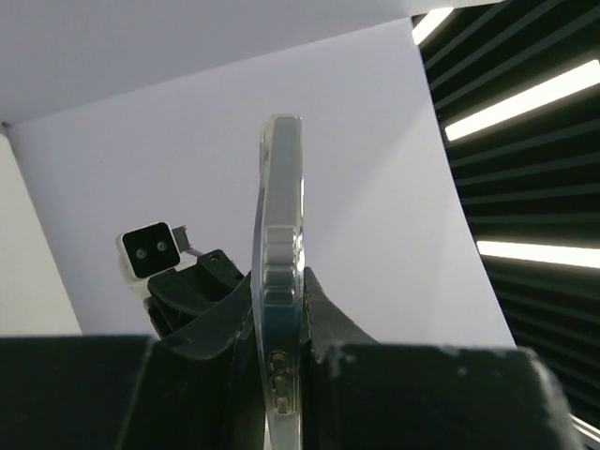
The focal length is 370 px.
From the look of it, the surface at 344,427 is 3.3 centimetres from the camera.
From the look of it, the surface at 204,93 is 82.0 centimetres from the camera.
From the look of it, the surface at 378,337 is 89.5 centimetres from the camera.
